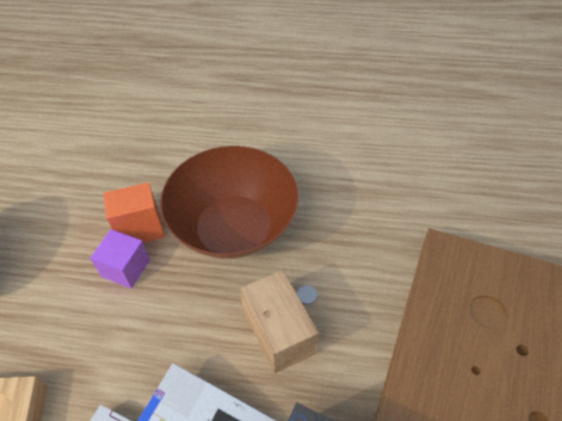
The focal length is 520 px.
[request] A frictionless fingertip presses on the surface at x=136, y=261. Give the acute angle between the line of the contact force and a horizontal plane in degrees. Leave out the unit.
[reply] 1
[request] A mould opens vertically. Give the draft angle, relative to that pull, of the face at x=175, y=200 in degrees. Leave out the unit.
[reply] 29
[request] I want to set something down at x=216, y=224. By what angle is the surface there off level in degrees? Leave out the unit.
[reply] 0
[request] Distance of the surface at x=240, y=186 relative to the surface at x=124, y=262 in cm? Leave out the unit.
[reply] 13.6
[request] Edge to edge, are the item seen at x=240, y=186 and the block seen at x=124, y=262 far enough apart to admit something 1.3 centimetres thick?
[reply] yep
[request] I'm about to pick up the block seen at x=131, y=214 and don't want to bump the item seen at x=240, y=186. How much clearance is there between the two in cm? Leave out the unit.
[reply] 0.7
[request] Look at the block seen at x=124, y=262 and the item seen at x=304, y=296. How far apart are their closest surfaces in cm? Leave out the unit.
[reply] 14.0
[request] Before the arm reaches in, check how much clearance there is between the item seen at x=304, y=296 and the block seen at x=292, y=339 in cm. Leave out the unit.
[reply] 0.9
